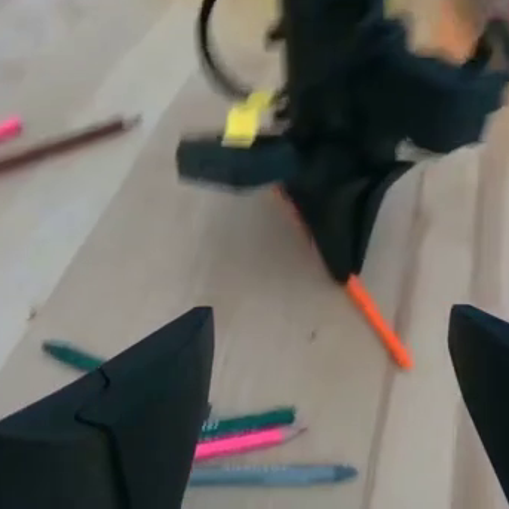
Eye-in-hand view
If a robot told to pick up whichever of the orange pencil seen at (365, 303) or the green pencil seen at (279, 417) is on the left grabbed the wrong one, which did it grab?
the orange pencil

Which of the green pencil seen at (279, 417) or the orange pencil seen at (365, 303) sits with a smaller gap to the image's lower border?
the green pencil

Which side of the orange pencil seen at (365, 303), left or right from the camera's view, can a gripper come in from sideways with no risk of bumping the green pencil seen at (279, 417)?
right

